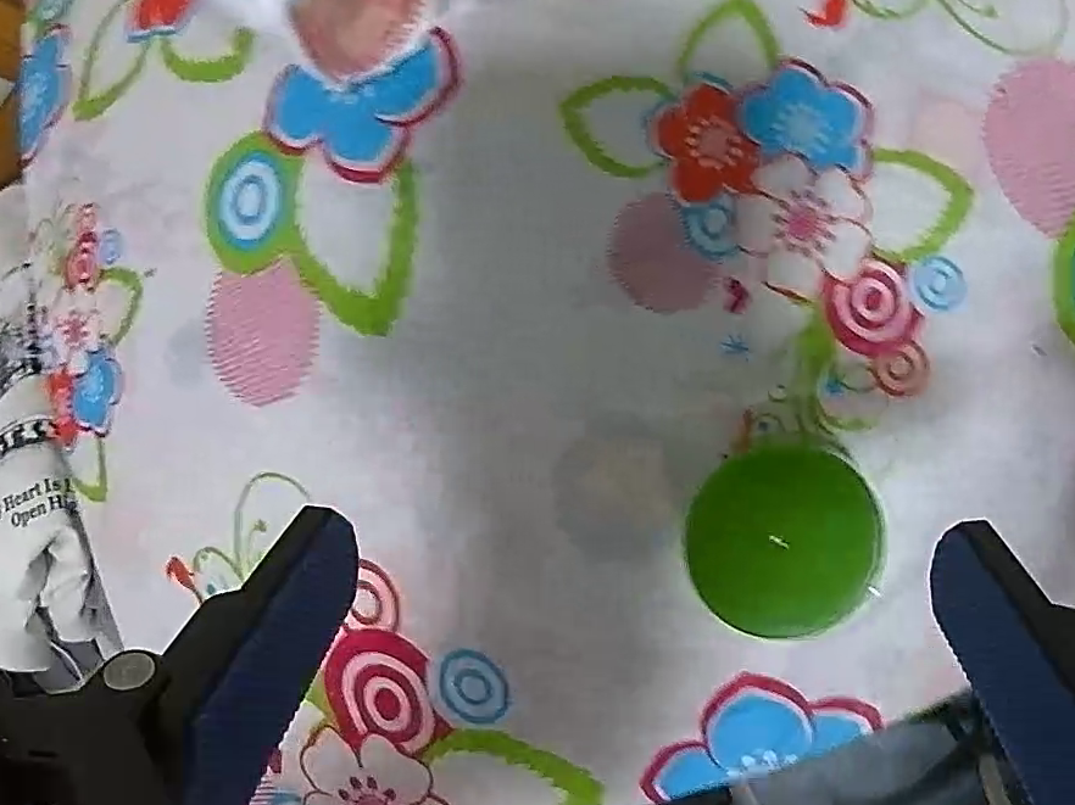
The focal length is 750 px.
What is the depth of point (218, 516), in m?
0.26
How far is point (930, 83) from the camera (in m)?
0.22
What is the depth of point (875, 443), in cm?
21.3
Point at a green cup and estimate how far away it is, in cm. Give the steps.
Pixel: (784, 527)
Edge pixels: (684, 545), (883, 536)
Apparent size = √((883 − 684)² + (545 − 536)²) = 199 px
True size ≈ 4.9 cm
Distance from the camera = focal length × true size / apparent size = 750 × 4.9 / 199 = 18.5 cm
